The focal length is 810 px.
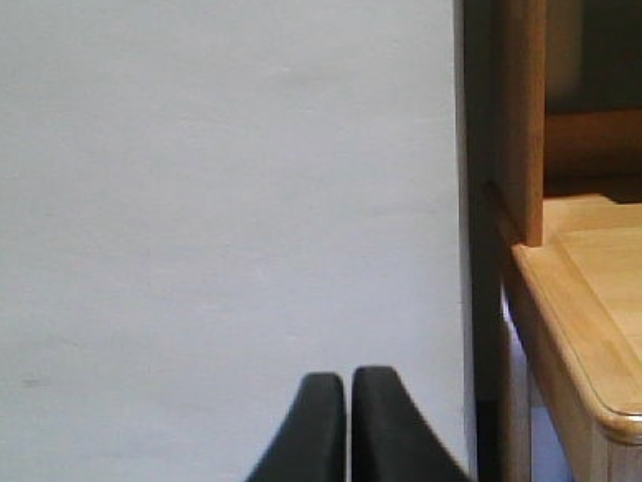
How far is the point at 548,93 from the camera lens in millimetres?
1008

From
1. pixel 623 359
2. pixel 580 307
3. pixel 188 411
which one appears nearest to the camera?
pixel 623 359

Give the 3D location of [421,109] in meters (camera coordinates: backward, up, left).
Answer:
(-0.758, 0.122, -0.094)

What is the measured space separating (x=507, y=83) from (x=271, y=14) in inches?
10.44

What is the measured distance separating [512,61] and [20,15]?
1.529ft

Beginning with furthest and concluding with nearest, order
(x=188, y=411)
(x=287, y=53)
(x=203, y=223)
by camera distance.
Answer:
1. (x=188, y=411)
2. (x=203, y=223)
3. (x=287, y=53)

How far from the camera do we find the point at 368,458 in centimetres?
9.6

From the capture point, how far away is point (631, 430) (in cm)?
51.9

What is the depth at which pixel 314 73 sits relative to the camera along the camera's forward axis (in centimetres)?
75.1

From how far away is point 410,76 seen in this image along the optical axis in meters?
0.747

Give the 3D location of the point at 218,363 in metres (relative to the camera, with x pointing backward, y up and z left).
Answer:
(-0.862, -0.129, 0.106)

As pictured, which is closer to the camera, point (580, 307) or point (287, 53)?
point (580, 307)

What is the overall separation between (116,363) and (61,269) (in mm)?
115

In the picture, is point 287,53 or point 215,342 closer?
point 287,53

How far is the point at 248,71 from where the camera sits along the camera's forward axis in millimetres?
752

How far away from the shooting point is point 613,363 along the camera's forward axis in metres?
0.579

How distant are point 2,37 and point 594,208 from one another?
62.0 cm

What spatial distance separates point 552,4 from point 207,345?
1.863 feet

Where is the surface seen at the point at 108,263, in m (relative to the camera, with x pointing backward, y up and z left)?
(-0.826, -0.022, 0.212)

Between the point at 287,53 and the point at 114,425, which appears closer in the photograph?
the point at 287,53

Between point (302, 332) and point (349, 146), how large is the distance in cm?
20.3

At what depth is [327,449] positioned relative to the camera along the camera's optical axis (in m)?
0.093

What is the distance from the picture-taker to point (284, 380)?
0.866 m
